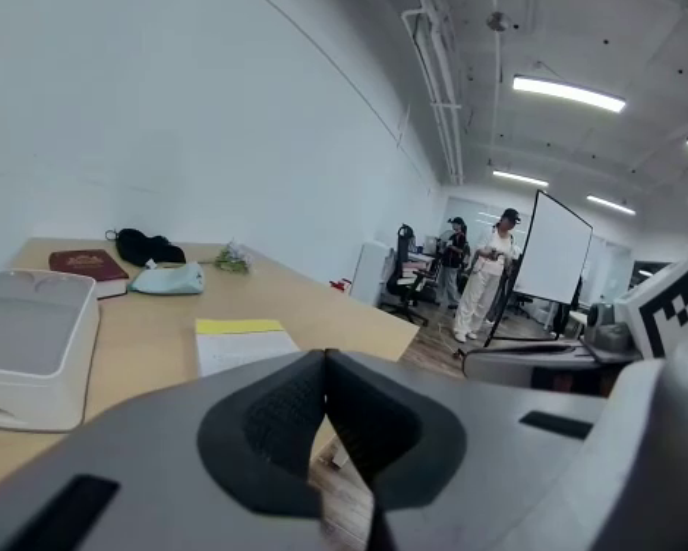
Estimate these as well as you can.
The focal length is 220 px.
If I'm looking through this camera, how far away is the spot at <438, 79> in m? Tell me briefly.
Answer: 1.82 meters from the camera.
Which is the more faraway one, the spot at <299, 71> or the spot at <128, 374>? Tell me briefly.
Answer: Probably the spot at <299, 71>.
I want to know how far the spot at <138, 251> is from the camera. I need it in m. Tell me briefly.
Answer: 0.58 meters, roughly.
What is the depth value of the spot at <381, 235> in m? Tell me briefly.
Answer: About 2.94 meters.
